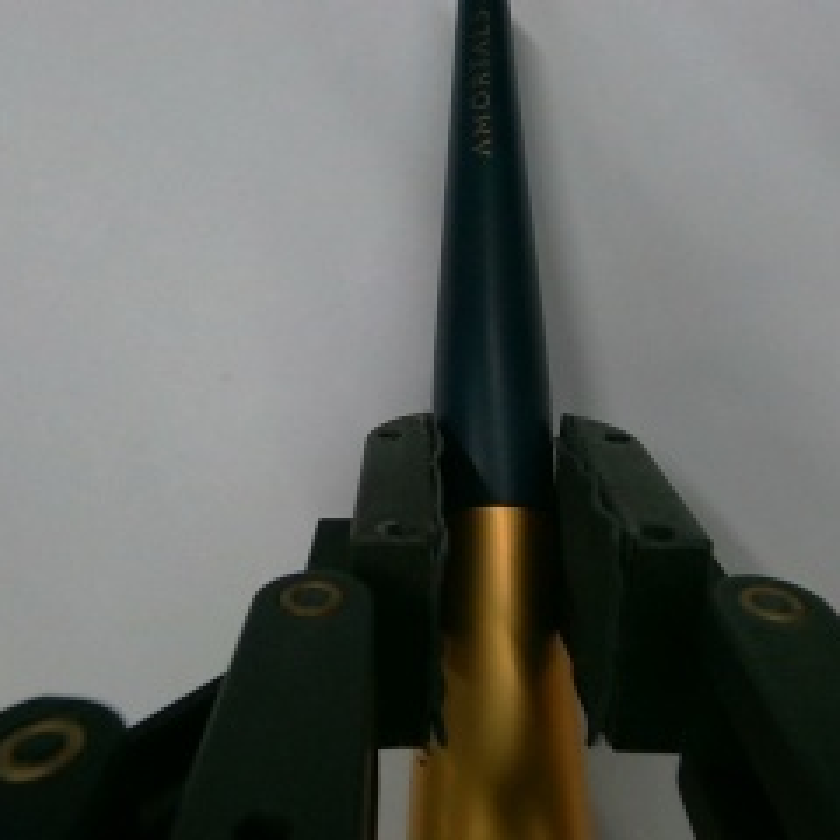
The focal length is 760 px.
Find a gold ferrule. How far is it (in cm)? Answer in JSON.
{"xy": [498, 778], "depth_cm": 7.4}
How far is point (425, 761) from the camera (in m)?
0.077
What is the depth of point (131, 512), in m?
0.129
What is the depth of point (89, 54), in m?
0.151
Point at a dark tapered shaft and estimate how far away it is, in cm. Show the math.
Pixel: (488, 334)
Endpoints: (443, 256), (534, 252)
Span in the image = sqrt((534 - 443)^2 + (256 - 252)^2) = 91 px
True span: about 1.2 cm
Distance = focal length * true span / span in the image = 760 * 1.2 / 91 = 10.0 cm
